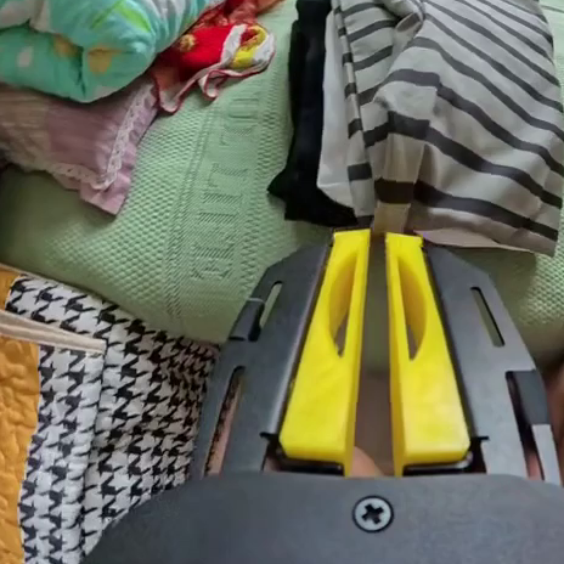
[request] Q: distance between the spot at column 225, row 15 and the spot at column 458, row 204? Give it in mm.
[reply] About 487 mm, straight-line.
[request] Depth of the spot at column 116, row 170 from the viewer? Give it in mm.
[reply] Roughly 347 mm from the viewpoint.
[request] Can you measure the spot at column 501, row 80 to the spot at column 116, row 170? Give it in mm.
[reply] Looks like 395 mm.
